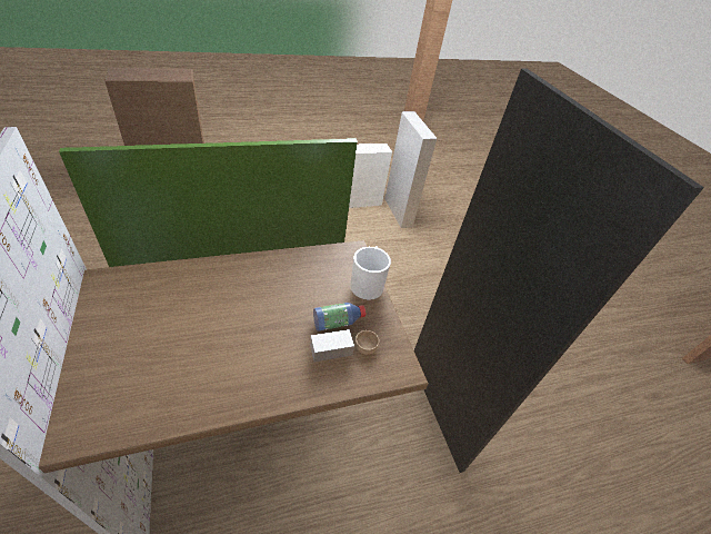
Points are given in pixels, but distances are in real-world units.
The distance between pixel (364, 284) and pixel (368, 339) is 148mm.
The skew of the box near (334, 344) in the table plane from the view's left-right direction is 15°.
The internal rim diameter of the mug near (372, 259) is 88mm.
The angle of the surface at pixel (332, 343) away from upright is 89°.
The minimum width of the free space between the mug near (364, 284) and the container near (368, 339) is 120mm.
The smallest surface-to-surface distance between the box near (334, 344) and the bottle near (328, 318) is 24mm.
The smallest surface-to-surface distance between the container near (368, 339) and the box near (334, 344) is 12mm.
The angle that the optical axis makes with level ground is 44°.
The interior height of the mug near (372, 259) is 101mm.
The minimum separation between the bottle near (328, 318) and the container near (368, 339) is 30mm.
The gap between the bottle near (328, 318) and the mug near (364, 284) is 51mm.
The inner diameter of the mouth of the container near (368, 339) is 53mm.
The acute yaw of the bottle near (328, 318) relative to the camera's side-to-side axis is 18°.
